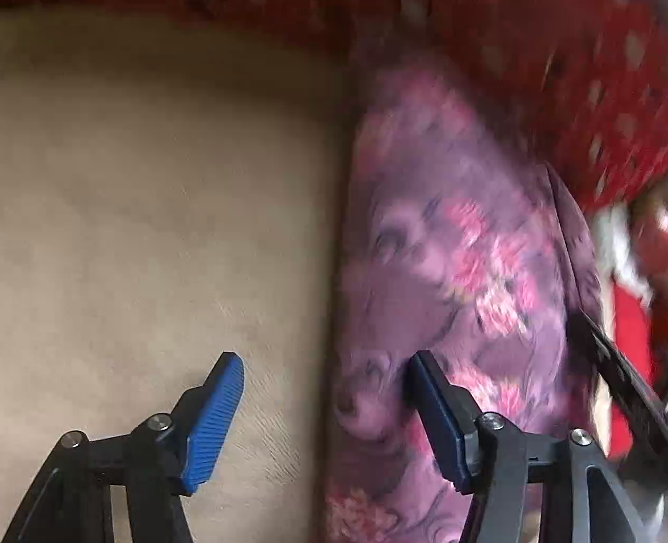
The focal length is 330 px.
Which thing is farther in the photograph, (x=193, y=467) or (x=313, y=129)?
(x=313, y=129)

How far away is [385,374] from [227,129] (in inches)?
5.37

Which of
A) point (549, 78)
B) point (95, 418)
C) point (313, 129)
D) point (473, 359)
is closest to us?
point (95, 418)

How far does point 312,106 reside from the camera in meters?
0.18

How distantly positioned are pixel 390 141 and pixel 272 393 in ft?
0.42

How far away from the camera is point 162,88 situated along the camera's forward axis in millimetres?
138

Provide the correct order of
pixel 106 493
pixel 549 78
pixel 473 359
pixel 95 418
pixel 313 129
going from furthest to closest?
pixel 549 78 > pixel 313 129 > pixel 473 359 > pixel 95 418 > pixel 106 493

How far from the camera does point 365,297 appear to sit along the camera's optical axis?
12.8 cm

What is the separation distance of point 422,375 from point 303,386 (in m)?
0.05

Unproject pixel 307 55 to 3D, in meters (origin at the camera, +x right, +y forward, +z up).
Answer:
(-0.018, 0.194, 0.152)

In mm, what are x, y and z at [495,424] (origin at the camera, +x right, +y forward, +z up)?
(43, 72, -40)

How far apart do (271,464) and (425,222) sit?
121mm

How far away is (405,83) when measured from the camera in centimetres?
17.2

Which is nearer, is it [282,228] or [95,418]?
[95,418]

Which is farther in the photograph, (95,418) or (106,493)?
(95,418)

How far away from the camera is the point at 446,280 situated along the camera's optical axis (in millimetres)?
133

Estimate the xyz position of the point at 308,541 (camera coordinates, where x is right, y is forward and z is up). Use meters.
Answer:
(-0.011, 0.109, -0.121)

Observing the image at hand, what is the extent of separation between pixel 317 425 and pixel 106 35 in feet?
0.86

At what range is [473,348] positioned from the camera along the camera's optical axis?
129 millimetres

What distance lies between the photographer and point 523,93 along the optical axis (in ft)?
0.87

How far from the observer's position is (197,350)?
0.11 metres

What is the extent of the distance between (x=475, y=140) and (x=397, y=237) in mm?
99

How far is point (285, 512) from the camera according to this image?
10.8cm
